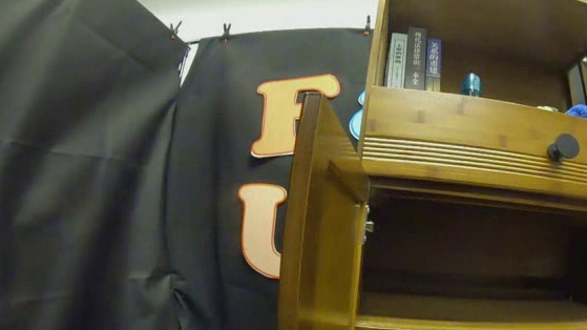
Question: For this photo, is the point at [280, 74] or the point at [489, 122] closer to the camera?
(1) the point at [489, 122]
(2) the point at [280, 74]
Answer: (1) the point at [489, 122]

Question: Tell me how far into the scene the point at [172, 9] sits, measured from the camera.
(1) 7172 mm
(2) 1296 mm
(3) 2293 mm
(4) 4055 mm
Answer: (2) 1296 mm

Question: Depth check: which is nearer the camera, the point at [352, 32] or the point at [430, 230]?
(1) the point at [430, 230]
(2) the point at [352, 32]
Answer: (1) the point at [430, 230]

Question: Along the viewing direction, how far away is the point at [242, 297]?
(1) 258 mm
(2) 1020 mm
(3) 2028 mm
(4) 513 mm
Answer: (2) 1020 mm

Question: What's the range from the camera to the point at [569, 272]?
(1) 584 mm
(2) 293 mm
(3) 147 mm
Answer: (1) 584 mm

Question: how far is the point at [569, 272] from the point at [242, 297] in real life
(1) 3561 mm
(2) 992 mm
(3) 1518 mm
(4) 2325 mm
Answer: (2) 992 mm

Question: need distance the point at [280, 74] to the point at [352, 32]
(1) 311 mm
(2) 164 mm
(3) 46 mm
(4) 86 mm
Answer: (1) 311 mm

